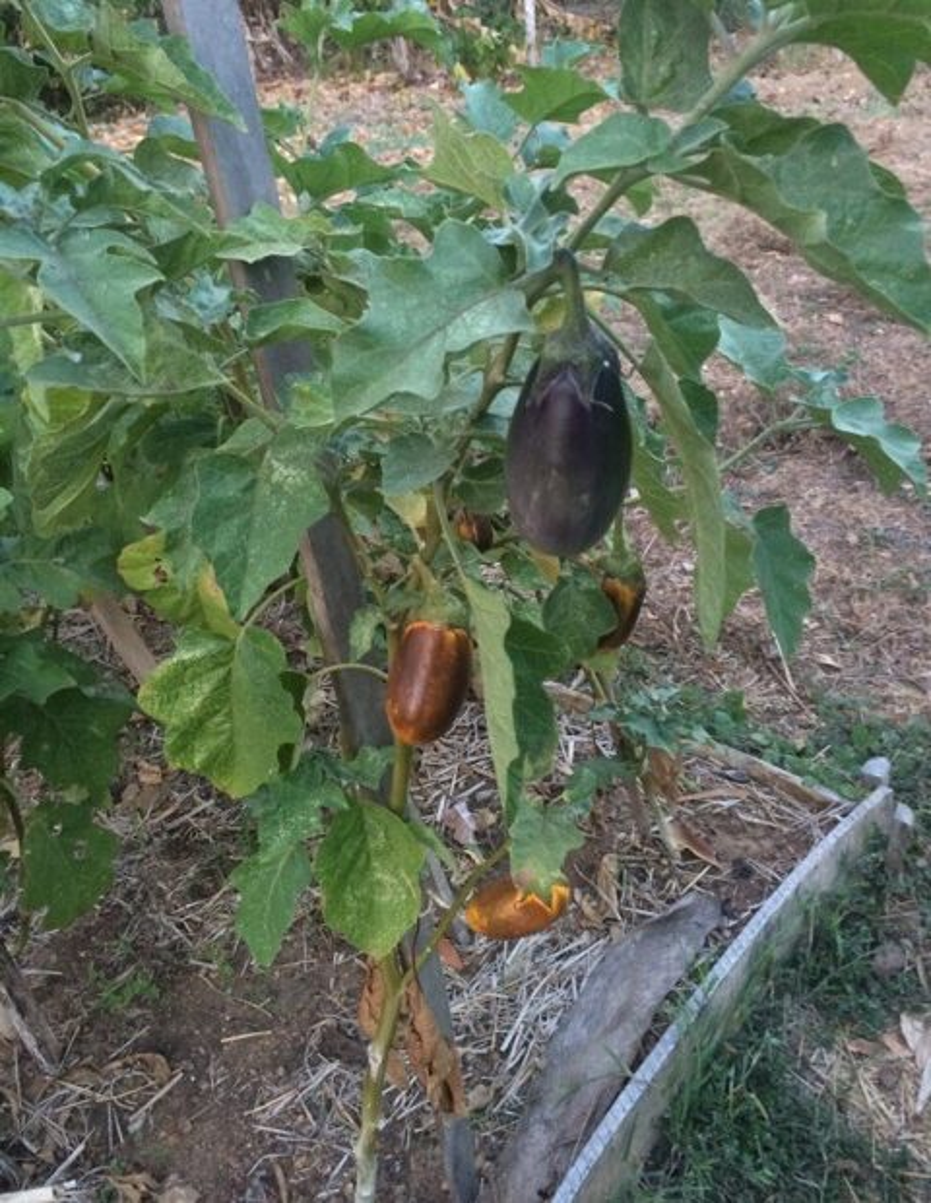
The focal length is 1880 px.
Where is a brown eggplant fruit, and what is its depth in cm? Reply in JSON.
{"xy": [427, 682], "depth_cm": 132.1}
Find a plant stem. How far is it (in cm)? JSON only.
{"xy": [767, 435], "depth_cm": 160.3}
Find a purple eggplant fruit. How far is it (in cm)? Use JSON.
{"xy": [571, 435], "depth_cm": 109.6}
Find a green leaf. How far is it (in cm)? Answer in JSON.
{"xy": [697, 491], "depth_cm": 109.5}
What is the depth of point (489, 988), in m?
1.970
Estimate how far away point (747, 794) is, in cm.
221.9
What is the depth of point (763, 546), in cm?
147.2
